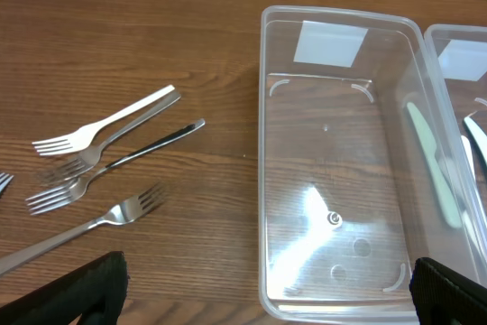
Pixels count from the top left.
Q: Using the usual image convention with the origin at the top-left corner, which has a smaller row index: the metal fork at (136, 207) or the white plastic fork at (72, 143)?
A: the white plastic fork
Q: If the metal handle at (2, 265) were shoved straight away from the metal fork at (136, 207), which way would it slide in the camera's view, right or left?
A: left
Q: Turn the image a quarter turn anticlockwise: which of the metal fork at (136, 207) or the white plastic fork at (72, 143) is then nearer the left-hand edge?
A: the white plastic fork
Q: In the picture, if the metal handle at (2, 265) slid a little to the left, would the sideways gap between the metal handle at (2, 265) and the metal fork at (136, 207) widen?
A: yes
Q: For someone standing in front of the camera and facing it, is the white plastic fork at (72, 143) to their left or right?
A: right
